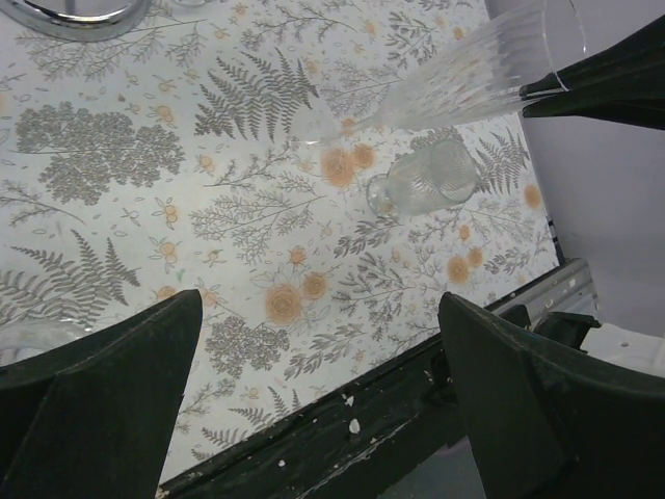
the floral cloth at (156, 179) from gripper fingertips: 11in
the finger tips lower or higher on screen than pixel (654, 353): higher
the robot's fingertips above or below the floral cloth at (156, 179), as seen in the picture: below
